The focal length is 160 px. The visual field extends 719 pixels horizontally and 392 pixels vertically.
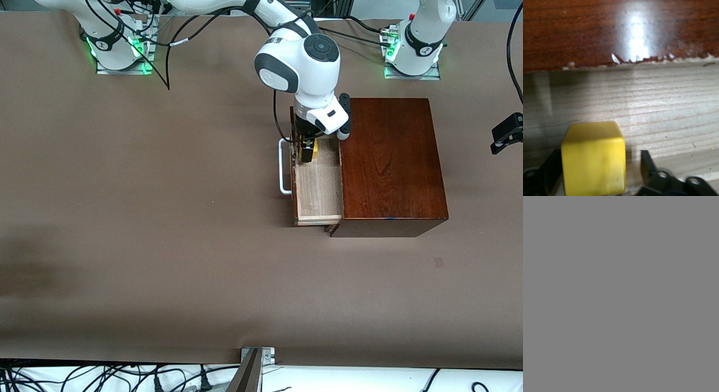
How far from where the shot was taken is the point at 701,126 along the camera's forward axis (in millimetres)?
190

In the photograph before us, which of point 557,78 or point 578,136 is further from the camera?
point 557,78

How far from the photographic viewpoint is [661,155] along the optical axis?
0.609 ft

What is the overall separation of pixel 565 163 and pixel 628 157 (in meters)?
0.080

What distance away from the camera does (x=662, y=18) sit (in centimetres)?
7.8

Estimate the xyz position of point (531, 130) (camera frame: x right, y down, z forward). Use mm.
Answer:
(-91, 34, 156)

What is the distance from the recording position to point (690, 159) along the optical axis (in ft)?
0.584

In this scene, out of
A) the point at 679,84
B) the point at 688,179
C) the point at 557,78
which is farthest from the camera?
the point at 679,84

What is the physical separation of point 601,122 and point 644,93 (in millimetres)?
56

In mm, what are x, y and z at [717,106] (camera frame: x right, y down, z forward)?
(113, 10, 190)

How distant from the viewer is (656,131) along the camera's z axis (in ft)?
0.592

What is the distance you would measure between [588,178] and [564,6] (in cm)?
11.7

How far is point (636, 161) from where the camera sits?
0.179m

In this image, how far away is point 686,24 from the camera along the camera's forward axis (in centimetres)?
8.1

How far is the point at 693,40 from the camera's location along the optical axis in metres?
0.083

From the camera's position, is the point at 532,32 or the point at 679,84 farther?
the point at 679,84

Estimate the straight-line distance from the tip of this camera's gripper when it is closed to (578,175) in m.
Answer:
0.045

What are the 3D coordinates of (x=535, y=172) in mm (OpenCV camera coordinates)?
(-61, 54, 110)

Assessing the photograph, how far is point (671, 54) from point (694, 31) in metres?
0.017

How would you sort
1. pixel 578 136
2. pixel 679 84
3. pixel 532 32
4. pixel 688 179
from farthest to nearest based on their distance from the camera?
pixel 679 84 > pixel 578 136 > pixel 688 179 > pixel 532 32

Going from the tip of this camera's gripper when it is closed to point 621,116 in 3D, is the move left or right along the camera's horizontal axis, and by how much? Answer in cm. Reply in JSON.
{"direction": "right", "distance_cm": 1.9}

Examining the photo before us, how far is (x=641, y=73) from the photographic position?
0.169 metres

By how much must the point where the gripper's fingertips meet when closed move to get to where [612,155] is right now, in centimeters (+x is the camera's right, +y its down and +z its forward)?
(1.2, -1.5, -3.9)

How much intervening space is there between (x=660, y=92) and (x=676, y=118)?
36 mm

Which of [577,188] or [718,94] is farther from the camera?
[718,94]

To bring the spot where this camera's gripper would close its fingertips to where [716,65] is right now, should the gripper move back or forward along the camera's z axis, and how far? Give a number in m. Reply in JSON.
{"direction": "forward", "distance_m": 0.020}

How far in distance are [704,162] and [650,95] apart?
9.2cm
